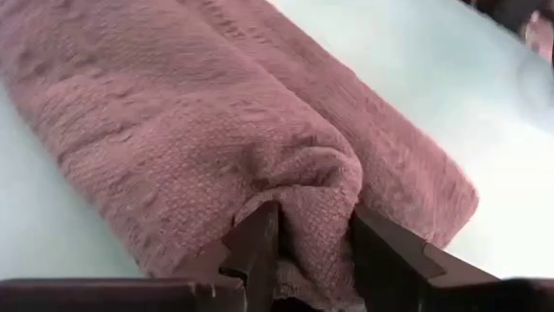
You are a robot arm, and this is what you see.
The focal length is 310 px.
Is the spot at <72, 148> farther from the camera than the towel near <307, 197>, or is it the other way around? Answer: The spot at <72, 148>
What's the z-distance of the spot at <245, 201> from the camera? [inches] Answer: 4.4 inches
What's the 3D distance the spot at <207, 87> to the towel near <307, 197>? [inches] Answer: 2.7 inches
Give me the depth of the spot at <268, 152>. [inches] Answer: 4.4 inches
Judging from the image, how far is the spot at <245, 201> from the spot at <510, 203>? [inches] Answer: 7.7 inches
